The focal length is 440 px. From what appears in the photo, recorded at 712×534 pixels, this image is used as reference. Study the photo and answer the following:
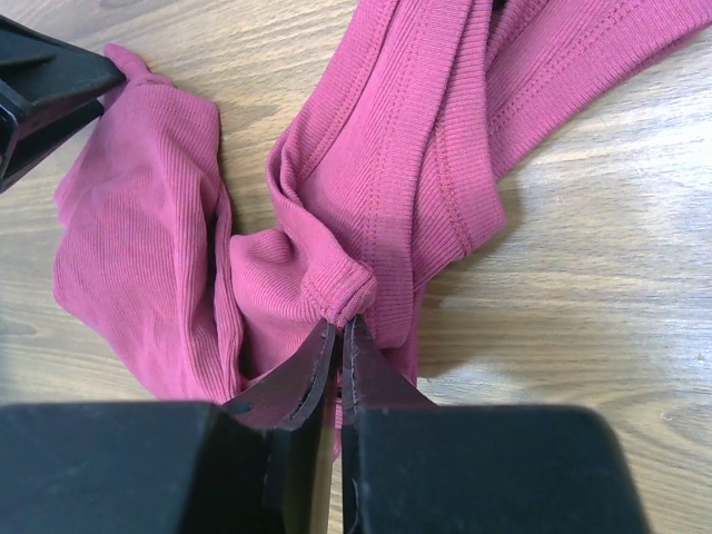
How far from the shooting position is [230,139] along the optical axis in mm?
228

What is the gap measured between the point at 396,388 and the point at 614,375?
0.367 ft

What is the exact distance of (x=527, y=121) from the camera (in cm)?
15.4

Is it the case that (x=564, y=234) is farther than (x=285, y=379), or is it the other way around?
(x=564, y=234)

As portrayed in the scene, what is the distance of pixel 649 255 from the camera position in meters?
0.147

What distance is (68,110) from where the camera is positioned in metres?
0.215

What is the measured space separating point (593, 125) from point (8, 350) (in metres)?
0.470

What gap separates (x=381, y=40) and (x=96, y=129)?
17.5 centimetres

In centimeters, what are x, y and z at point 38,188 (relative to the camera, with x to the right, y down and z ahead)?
(-24.0, -6.1, 32.6)

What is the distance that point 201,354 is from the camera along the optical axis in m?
0.195

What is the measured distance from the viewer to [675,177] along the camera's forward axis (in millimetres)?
140

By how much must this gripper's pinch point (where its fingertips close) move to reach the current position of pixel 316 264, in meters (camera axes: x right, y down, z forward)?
(-0.009, -0.021, 0.004)

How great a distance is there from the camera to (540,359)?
16.8cm

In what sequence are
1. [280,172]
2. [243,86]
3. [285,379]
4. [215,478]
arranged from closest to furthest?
1. [215,478]
2. [285,379]
3. [280,172]
4. [243,86]

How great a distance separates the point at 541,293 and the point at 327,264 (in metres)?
0.081

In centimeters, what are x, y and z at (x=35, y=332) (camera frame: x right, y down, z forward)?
(-26.5, 5.1, 35.6)

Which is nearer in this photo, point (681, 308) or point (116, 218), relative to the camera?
point (681, 308)

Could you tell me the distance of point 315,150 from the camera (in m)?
0.191

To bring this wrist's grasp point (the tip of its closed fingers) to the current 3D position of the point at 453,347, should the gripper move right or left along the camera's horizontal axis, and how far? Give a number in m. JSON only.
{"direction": "right", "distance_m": 0.045}

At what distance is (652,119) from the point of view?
141 millimetres

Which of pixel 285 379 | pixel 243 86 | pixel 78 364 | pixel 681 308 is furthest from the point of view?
pixel 78 364

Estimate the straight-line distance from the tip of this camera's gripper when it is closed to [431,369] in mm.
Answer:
61

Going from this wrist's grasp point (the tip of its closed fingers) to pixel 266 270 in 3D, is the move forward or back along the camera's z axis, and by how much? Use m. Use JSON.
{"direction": "forward", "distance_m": 0.031}

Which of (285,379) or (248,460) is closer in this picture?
(248,460)

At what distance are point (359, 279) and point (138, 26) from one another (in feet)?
0.725

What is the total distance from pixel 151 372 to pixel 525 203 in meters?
0.194

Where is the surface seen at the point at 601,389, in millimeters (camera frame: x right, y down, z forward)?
(89, 44, 159)
